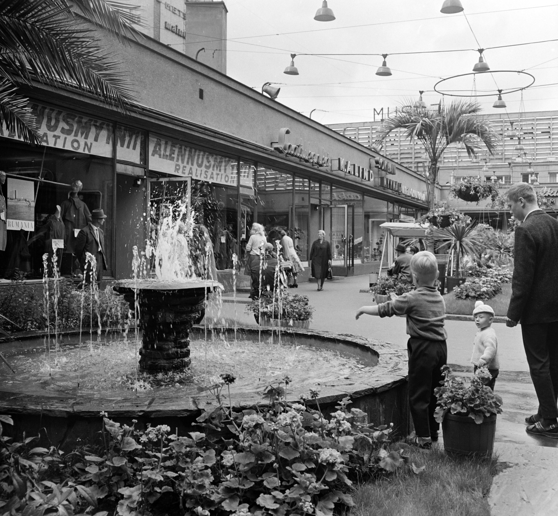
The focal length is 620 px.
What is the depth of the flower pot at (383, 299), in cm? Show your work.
Edge pixels: (374, 299), (391, 299)
Real size ~ 37.1 cm
Size in pixels = 391 - 374 = 17 px
Depth = focal length * real size / size in pixels = 620 * 37.1 / 17 = 1353.1 cm
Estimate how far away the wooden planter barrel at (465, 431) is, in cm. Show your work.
Edge pixels: (442, 433), (495, 433)
Real size ~ 33.9 cm
Size in pixels = 495 - 442 = 53 px
Depth = focal length * real size / size in pixels = 620 * 33.9 / 53 = 396.6 cm
